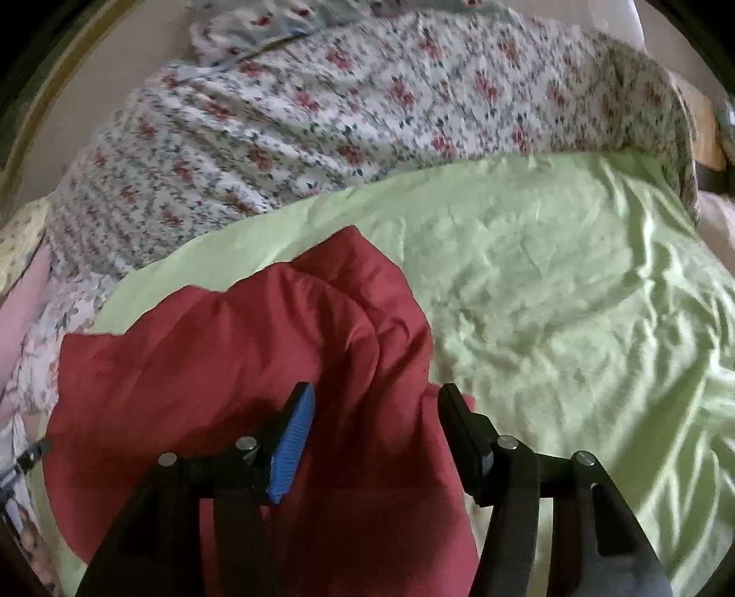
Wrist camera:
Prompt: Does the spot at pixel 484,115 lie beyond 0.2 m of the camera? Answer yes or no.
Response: Yes

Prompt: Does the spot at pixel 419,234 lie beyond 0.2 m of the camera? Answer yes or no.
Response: Yes

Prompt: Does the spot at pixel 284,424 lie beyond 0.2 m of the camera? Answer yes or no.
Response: No

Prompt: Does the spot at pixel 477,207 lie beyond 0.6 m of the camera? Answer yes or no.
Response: No

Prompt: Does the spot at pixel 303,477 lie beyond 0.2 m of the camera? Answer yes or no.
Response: No

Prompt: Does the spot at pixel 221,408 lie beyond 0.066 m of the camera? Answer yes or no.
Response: Yes

